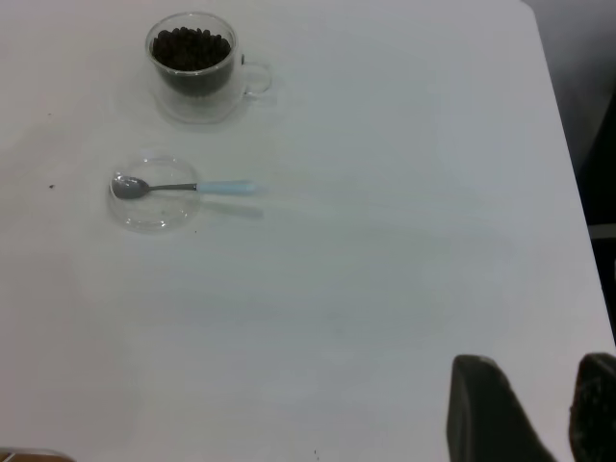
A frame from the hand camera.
Could you tell me how far apart the spot at pixel (132, 44) and the spot at pixel (32, 360) really are in cm? Leave out the unit.

37.3

What distance is the spoon at (184, 187) from the camera at in cm? Leave out the unit.

56.7

i need the depth for the spot at pixel (589, 159)
Report lengths in cm. Leave out the unit.

105.1

